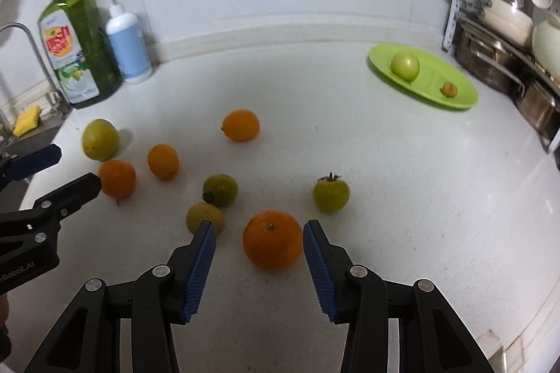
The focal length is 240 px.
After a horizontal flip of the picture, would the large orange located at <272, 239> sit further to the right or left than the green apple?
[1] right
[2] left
1
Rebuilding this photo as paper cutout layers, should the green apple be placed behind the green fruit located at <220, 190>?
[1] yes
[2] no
1
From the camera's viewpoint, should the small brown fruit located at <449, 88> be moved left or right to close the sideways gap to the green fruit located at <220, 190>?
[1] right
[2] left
2
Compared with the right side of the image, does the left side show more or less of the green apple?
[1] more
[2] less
2
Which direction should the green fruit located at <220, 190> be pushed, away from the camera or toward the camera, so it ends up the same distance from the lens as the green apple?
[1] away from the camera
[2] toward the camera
1
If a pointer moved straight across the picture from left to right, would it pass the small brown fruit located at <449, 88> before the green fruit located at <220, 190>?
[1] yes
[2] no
2
